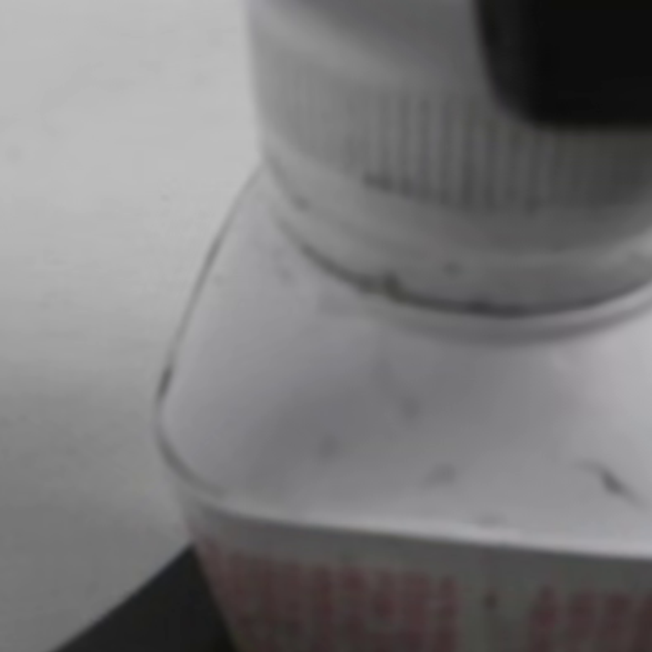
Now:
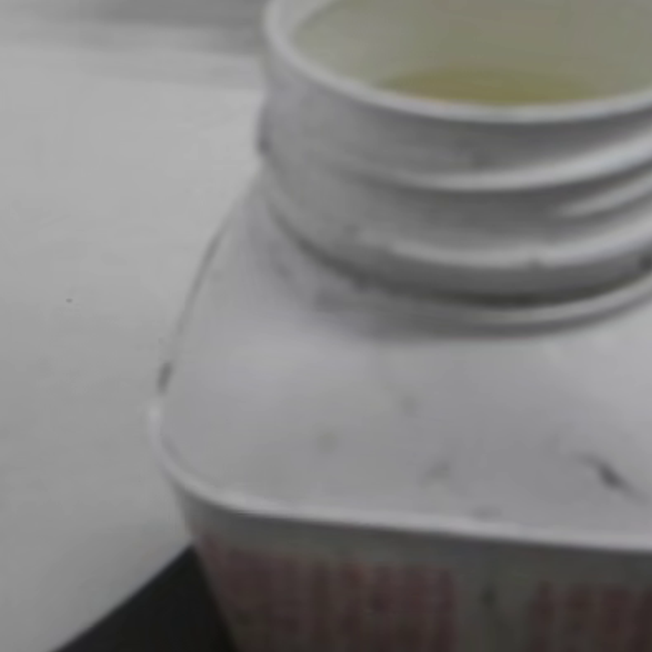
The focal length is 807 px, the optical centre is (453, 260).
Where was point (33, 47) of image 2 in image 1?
[20, 53]
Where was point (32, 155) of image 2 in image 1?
[16, 161]
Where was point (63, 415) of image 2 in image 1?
[43, 422]
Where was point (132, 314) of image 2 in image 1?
[115, 321]
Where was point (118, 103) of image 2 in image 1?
[104, 109]
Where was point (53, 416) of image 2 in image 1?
[33, 424]
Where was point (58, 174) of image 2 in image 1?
[43, 180]
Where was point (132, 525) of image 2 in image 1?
[111, 534]
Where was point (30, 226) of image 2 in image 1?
[13, 233]
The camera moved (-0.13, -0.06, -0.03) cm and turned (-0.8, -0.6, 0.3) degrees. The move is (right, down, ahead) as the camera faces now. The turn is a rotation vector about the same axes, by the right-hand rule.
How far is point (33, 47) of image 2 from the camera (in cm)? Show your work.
In image 1: (20, 53)
Lens distortion: small
With the camera's turn undone = (20, 53) rotated by (0.8, 0.6, -0.3) degrees = (28, 44)
Disparity in x = 28 - 33 = -5 px, too small to triangulate
Depth: about 22.8 cm
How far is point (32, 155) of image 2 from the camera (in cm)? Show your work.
In image 1: (16, 161)
Lens distortion: small
With the camera's turn undone = (16, 161) rotated by (0.8, 0.6, -0.3) degrees = (26, 152)
Disparity in x = 26 - 32 = -6 px, too small to triangulate
Depth: about 19.5 cm
